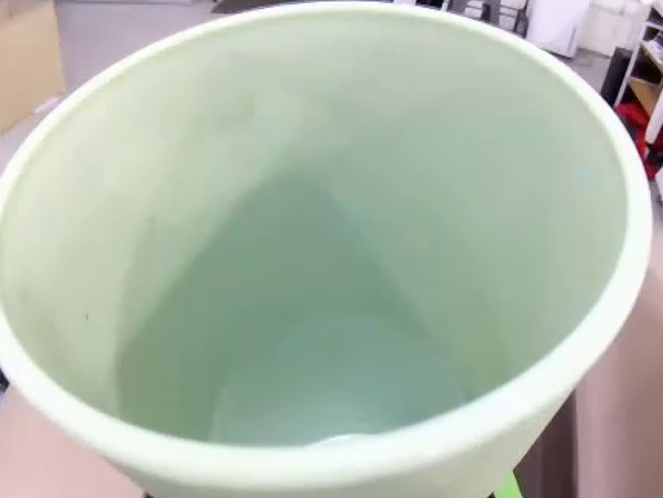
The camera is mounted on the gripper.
Depth-wise, which is further back, the spot at (x=297, y=467) or the spot at (x=36, y=470)?
Answer:
spot at (x=36, y=470)
Who is nearer to the camera, the spot at (x=533, y=5) or the spot at (x=448, y=133)?
Answer:
spot at (x=448, y=133)
i need the depth for the spot at (x=314, y=271)
[mm] Digits only.
Answer:
134
I want to know how far the spot at (x=36, y=470) is from the spot at (x=297, y=467). [mm] Digits only.
Answer:
394
which is deeper the spot at (x=623, y=119) or the spot at (x=98, y=314)
Answer:
spot at (x=623, y=119)
What's the as-the-crow-flies distance from the spot at (x=533, y=5) to the spot at (x=448, y=133)? [mm] Digits only.
Answer:
3553
what is distance between the spot at (x=623, y=119) and the spot at (x=314, y=271)
[mm] Digits only.
Answer:
2874
